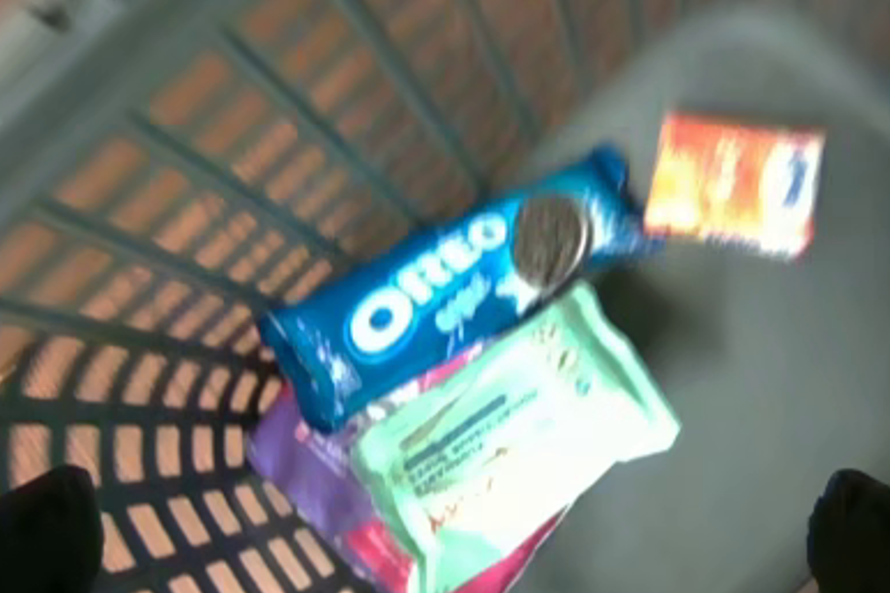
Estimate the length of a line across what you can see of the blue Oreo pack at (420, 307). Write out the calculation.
Actual size ≈ 18.0 cm
Opposite edges: (288, 378), (626, 198)
Size in the image = √((626 - 288)² + (378 - 198)²) = 383 px
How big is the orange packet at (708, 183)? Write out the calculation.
Actual size ≈ 7.2 cm
Opposite edges: (652, 176), (812, 196)
Size in the image = √((812 - 652)² + (196 - 176)²) = 161 px
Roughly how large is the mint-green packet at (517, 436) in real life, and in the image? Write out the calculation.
Actual size ≈ 12.2 cm
Opposite edges: (386, 523), (638, 356)
Size in the image = √((638 - 386)² + (523 - 356)²) = 302 px
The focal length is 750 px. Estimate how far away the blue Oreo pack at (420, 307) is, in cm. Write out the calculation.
Depth = focal length × actual size / size in the image = 750 × 18.0 / 383 = 35.2 cm
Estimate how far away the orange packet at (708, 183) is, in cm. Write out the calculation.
Depth = focal length × actual size / size in the image = 750 × 7.2 / 161 = 33.5 cm
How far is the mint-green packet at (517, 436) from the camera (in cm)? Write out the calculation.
Depth = focal length × actual size / size in the image = 750 × 12.2 / 302 = 30.3 cm
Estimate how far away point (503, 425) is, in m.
0.301
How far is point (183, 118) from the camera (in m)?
0.228
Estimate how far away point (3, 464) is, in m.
0.272
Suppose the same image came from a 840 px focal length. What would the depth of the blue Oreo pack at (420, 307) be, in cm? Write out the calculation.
Depth = focal length × actual size / size in the image = 840 × 18.0 / 383 = 39.5 cm
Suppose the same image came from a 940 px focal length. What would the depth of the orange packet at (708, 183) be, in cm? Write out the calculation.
Depth = focal length × actual size / size in the image = 940 × 7.2 / 161 = 42.0 cm
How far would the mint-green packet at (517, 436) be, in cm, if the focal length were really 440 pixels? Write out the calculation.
Depth = focal length × actual size / size in the image = 440 × 12.2 / 302 = 17.8 cm
